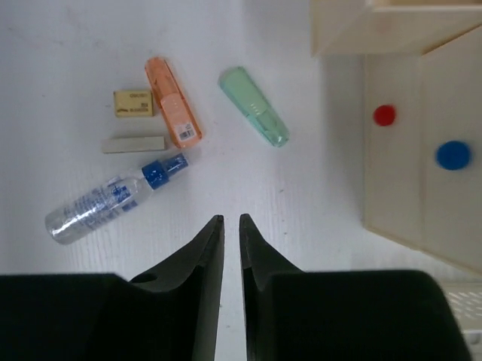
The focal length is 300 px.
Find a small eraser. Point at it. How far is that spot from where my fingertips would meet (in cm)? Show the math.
Where the fingertips would meet: at (232, 221), depth ≈ 14.9 cm
Small eraser: at (133, 103), depth ≈ 26.3 cm
Forward = object depth - fingertip depth = 26.3 - 14.9 = 11.4 cm
Right of the fingertips ≈ -9.1 cm
Down from the fingertips ≈ -9.0 cm
Distance = √(forward² + right² + down²) = √(11.4² + (-9.1)² + (-9.0)²) = 17.1 cm
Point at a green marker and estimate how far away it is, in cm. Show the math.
Position in the image: (254, 117)
Opposite edges: (226, 70), (283, 145)
Size in pixels = √((283 - 226)² + (145 - 70)²) = 94 px
True size ≈ 8.9 cm
Depth = focal length · true size / size in pixels = 300 · 8.9 / 94 = 28.4 cm
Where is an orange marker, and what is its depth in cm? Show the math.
Position in the image: (174, 101)
Opposite edges: (152, 58), (191, 146)
Size in pixels = √((191 - 152)² + (146 - 58)²) = 96 px
True size ≈ 8.6 cm
Depth = focal length · true size / size in pixels = 300 · 8.6 / 96 = 26.9 cm
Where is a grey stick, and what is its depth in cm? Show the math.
Position in the image: (134, 144)
Opposite edges: (101, 146), (166, 142)
Size in pixels = √((166 - 101)² + (146 - 142)²) = 65 px
True size ≈ 5.5 cm
Depth = focal length · true size / size in pixels = 300 · 5.5 / 65 = 25.4 cm
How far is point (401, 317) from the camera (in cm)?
3.1
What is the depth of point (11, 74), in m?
0.26
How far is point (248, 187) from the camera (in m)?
0.29
